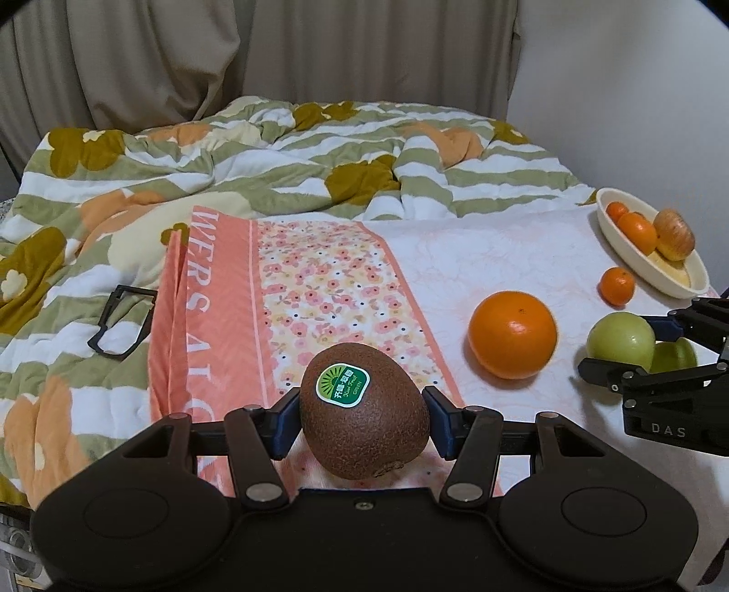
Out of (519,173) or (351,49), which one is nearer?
(519,173)

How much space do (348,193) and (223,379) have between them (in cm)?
53.4

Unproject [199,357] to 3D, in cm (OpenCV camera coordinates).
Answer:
(-10.9, 2.6, 20.4)

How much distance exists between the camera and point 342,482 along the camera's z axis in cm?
16.8

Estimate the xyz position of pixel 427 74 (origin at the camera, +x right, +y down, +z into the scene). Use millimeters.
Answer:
(260, -1029, 1148)

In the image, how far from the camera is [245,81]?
965mm

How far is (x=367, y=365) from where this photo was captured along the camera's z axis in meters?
0.13

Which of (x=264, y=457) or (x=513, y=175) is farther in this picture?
(x=513, y=175)

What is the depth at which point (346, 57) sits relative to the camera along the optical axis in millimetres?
1023

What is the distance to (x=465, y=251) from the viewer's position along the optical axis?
11.52 inches

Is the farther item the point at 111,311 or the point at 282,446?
the point at 111,311

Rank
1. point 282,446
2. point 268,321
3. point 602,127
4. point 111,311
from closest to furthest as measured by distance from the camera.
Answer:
point 282,446 → point 268,321 → point 111,311 → point 602,127

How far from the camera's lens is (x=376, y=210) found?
0.58 metres

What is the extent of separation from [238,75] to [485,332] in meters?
1.27

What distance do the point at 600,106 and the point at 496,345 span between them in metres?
1.15

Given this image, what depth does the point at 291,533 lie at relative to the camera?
0.05 metres

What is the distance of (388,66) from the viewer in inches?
42.51

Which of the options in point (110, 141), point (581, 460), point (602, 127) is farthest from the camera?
point (602, 127)

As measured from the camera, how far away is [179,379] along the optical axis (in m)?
0.19

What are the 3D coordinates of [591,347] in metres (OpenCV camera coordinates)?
(0.158, 0.021, 0.200)

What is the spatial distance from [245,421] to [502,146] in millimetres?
1072

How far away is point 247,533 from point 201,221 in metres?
0.30

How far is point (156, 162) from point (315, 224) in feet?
2.02
